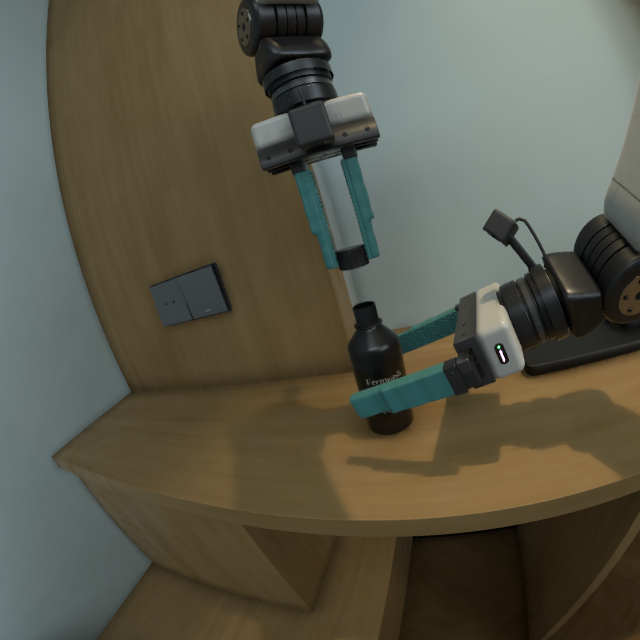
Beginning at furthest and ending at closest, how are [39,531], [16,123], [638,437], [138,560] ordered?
[138,560], [16,123], [39,531], [638,437]

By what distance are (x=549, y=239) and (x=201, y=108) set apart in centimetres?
65.5

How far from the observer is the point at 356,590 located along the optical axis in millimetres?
468

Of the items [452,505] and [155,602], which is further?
[155,602]

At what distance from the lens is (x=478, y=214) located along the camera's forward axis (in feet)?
1.682

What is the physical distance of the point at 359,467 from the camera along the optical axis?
0.307 metres

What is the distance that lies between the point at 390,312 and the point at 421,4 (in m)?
0.637

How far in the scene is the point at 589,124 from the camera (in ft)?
1.230

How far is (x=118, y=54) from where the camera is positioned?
404 millimetres

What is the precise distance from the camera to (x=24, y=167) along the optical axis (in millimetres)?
456

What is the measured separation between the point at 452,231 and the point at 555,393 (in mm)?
346

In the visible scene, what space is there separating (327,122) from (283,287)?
0.964ft

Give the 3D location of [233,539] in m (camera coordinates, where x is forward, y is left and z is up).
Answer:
(0.373, 0.123, -0.313)

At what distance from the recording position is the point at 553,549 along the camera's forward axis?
403mm

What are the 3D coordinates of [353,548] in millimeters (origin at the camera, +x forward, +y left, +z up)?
(571, -72, -493)

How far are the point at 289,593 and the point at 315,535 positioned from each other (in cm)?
13.0

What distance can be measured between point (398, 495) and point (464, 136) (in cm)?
56.1

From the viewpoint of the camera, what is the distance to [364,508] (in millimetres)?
253

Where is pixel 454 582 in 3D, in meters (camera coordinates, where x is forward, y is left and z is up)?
(0.653, -0.388, -0.757)

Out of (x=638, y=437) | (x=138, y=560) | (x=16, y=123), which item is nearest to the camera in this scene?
(x=638, y=437)

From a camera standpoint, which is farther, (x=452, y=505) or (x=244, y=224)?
(x=244, y=224)

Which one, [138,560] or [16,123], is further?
[138,560]

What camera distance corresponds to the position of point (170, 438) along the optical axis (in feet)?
1.494
